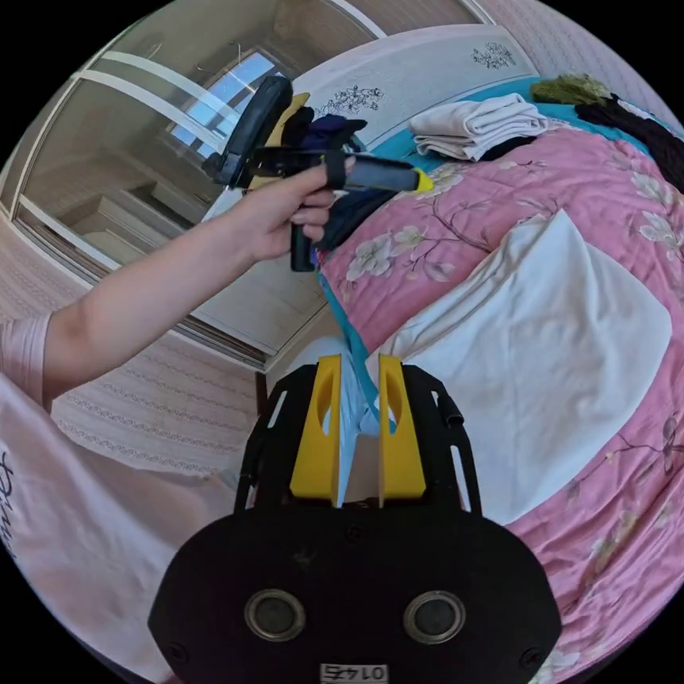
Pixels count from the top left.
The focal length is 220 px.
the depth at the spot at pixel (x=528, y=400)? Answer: 183 millimeters
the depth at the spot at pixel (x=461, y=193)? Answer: 395 millimeters
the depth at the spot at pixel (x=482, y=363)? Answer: 235 millimeters
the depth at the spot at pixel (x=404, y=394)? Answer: 89 millimeters
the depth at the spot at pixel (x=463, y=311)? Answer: 278 millimeters
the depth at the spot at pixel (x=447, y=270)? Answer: 337 millimeters
